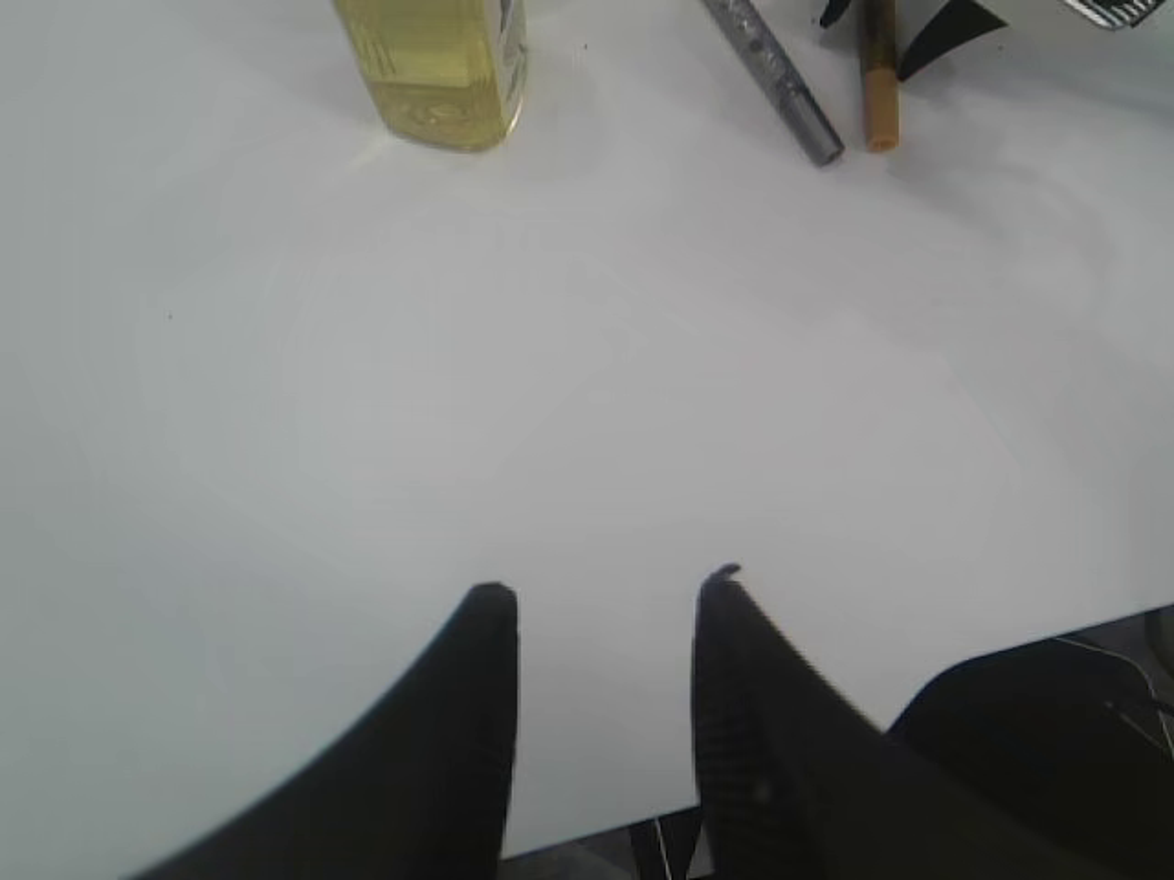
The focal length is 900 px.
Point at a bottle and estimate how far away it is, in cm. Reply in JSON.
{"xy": [441, 66], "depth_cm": 33.2}
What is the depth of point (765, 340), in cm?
37.0
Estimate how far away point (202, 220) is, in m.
0.378
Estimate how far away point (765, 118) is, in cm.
39.1
